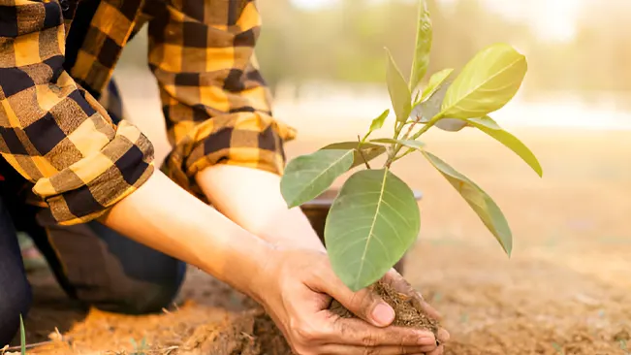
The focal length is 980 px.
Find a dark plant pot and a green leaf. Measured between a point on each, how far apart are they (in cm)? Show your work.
Dark plant pot: at (322, 212), depth ≈ 132.3 cm
Green leaf: at (370, 226), depth ≈ 88.1 cm
Difference across the image ≈ 4.1 cm
Depth difference = 132.3 - 88.1 = 44.2 cm
Straight-line distance = √(difference across the image² + depth difference²) = √(4.1² + 44.2²) = 44.4 cm
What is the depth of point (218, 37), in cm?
121.9
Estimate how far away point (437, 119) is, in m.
0.925
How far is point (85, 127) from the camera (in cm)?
100.0
